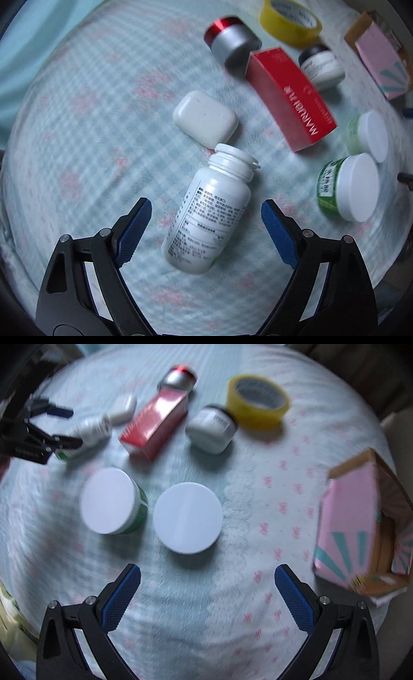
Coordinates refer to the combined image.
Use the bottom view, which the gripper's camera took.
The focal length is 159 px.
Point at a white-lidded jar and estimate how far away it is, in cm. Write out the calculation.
Location: (188, 517)
Opposite edges: (187, 482), (187, 554)
Size in the image = 554 - 482 = 72 px
Real size ≈ 6.9 cm
Depth = focal length × real size / size in the image = 159 × 6.9 / 72 = 15.2 cm
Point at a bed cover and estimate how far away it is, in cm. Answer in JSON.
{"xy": [194, 614], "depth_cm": 17.3}
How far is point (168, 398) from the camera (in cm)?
16.0
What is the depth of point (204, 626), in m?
0.172
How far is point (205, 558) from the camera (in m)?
0.182
